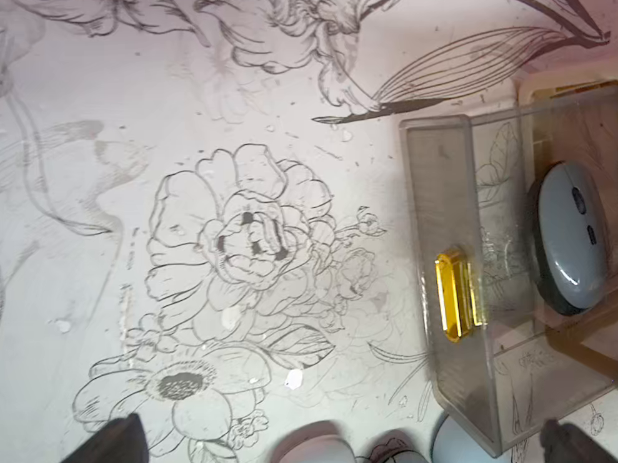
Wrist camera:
Q: I need to know which of the spot at <167, 272> and the spot at <434, 308> is farther from the camera.
A: The spot at <434, 308> is more distant.
Q: Estimate the distance from the camera to the spot at <289, 0>. No need to be exact.
A: Maybe 228 mm.
Q: Does the spot at <12, 421> appear closer to the camera than the spot at <358, 360> in this picture? Answer yes or no.
A: Yes
Q: If you stretched a string from the spot at <289, 0> straight to the spot at <358, 360>, how long would it be? No need to be exact.
A: I get 212 mm.
Q: What's the depth of the spot at <271, 249> in this frame? No need to be exact.
A: Around 248 mm.
Q: The spot at <250, 299> is how far from the camera? No need to be exact.
A: Estimated at 249 mm.
